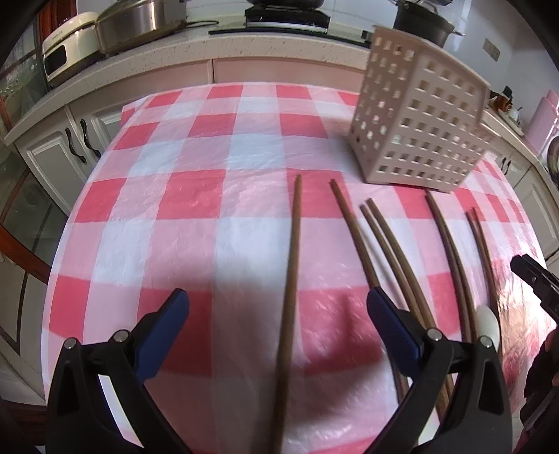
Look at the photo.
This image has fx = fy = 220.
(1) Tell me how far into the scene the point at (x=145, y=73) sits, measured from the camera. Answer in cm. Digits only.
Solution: 26.2
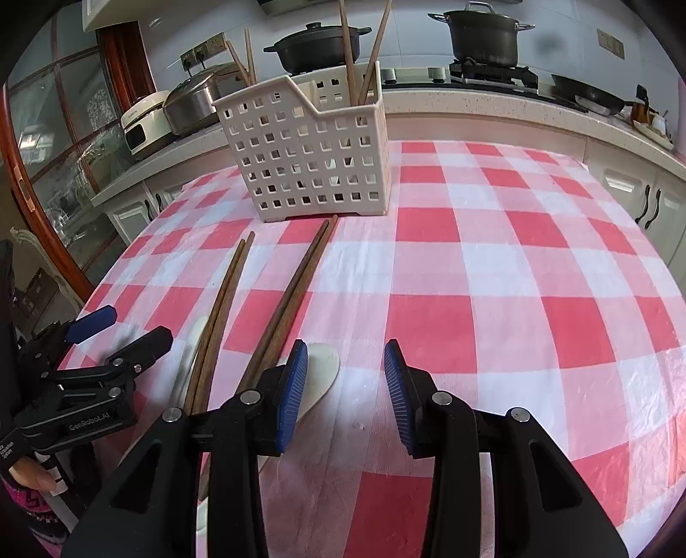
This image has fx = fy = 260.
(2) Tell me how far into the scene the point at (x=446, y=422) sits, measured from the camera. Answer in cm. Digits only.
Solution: 6.7
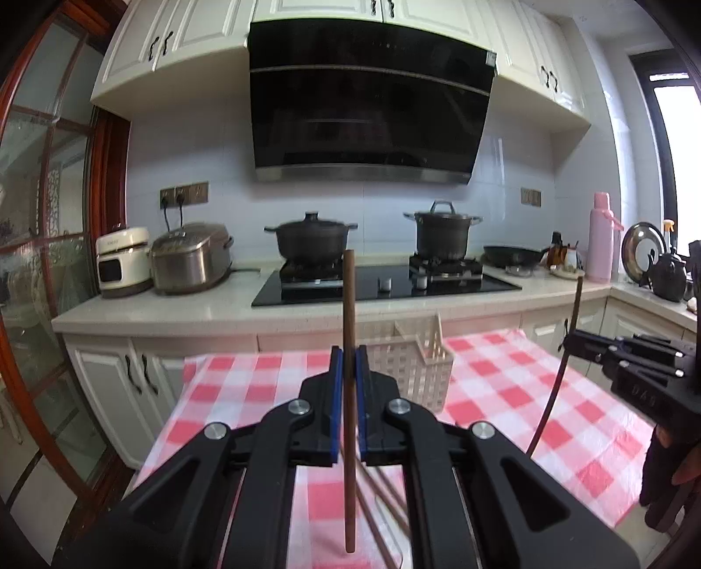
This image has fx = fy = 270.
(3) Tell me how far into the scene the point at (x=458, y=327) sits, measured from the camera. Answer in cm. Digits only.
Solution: 65.5
